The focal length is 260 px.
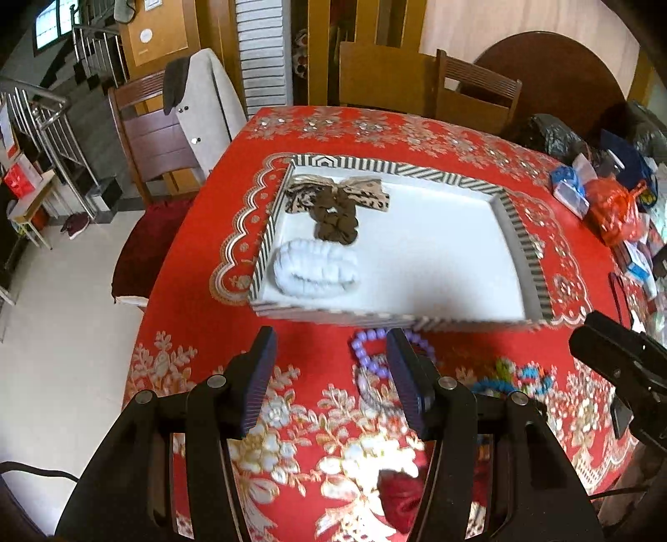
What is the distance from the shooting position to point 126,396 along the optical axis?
0.599ft

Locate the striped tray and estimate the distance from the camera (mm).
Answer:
(517,234), 290 mm

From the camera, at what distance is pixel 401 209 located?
0.325m

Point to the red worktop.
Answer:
(200, 267)

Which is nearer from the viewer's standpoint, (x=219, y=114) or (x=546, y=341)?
(x=546, y=341)

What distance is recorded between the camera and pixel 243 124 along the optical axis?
736 millimetres

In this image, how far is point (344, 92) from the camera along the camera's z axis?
813 millimetres

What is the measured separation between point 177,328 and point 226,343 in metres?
0.061

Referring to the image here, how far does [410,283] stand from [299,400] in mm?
163

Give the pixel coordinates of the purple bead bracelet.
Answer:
(369, 348)

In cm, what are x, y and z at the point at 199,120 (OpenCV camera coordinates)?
(-41.1, -48.1, 62.9)

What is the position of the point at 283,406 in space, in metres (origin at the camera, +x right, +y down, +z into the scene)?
(-0.040, 0.115, 0.198)

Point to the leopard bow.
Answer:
(367,190)

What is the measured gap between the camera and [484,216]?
0.331 m

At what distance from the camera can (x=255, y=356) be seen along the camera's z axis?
93 millimetres

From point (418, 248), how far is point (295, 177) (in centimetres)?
17.1

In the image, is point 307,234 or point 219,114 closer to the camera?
point 307,234

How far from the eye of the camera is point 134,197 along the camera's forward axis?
4.834 ft

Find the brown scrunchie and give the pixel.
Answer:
(336, 219)

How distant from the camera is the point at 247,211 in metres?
0.318

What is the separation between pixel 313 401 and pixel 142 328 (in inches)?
7.94

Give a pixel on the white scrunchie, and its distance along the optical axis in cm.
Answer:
(317, 269), 23.4 cm

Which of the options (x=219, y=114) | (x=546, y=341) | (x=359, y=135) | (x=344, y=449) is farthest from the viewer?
(x=219, y=114)
